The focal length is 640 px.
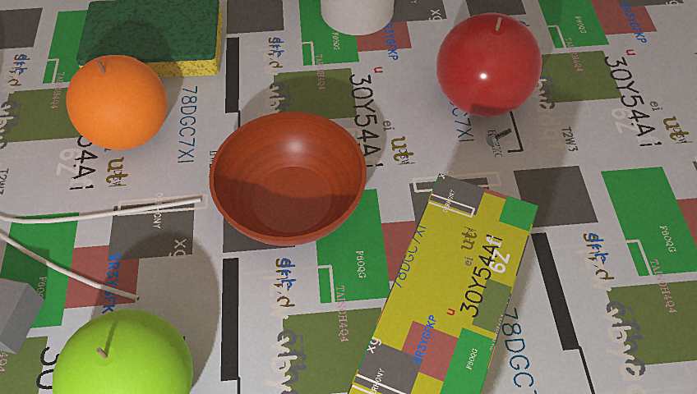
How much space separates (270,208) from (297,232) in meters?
0.029

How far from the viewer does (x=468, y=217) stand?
361mm

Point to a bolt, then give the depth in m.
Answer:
(495,138), 0.490 m

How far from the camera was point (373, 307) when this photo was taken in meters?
0.426

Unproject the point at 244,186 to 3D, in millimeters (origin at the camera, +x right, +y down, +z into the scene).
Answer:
(-75, -7, 467)

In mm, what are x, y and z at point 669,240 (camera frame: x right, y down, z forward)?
(225, 31, 452)

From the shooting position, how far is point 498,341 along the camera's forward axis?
413mm

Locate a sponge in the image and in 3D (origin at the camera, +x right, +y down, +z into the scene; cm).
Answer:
[155, 34], at (-15.8, -13.3, 53.0)

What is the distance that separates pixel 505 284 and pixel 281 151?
0.689 feet

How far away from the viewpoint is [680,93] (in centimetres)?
52.5

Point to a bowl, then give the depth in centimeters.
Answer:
(288,178), 47.7 centimeters

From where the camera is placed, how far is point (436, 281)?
0.340m

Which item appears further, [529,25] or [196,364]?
[529,25]

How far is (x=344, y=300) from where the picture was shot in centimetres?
42.9

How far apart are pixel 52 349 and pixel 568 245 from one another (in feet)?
1.151

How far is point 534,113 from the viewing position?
0.515m

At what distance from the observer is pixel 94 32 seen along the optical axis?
0.532 m

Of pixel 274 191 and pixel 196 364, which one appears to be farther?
pixel 274 191

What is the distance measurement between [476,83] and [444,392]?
9.37 inches

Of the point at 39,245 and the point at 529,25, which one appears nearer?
the point at 39,245
